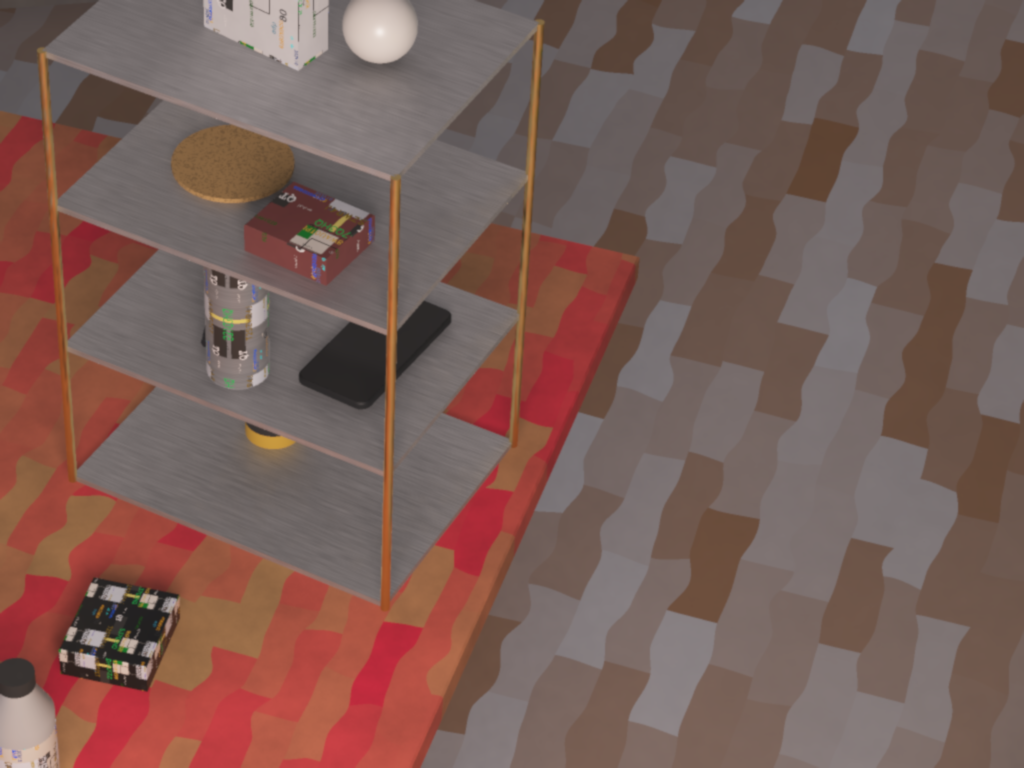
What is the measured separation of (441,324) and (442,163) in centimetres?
14.8

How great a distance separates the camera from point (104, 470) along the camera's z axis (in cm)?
260.8

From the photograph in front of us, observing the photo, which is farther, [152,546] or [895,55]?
[895,55]

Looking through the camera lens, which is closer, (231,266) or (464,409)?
(231,266)

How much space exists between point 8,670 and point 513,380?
0.577 metres

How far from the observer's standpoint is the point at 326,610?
2.500 m

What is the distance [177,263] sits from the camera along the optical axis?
8.495 feet

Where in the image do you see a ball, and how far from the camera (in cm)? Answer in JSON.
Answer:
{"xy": [380, 29], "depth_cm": 226.8}

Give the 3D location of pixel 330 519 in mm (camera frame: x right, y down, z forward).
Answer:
(-158, 118, 2574)

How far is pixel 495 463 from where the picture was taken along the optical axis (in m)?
2.638

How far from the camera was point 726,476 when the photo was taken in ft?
12.322

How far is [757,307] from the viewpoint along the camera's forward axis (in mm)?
4011

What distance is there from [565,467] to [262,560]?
1247 millimetres

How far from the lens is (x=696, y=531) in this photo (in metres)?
3.678

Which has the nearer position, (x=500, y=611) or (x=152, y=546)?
(x=152, y=546)

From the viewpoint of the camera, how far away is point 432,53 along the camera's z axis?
2322 millimetres

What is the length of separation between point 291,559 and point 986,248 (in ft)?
6.038

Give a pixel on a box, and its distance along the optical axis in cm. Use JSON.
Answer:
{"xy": [309, 233], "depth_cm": 234.4}

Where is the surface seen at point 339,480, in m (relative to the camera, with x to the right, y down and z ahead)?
(-0.153, 0.085, 2.612)
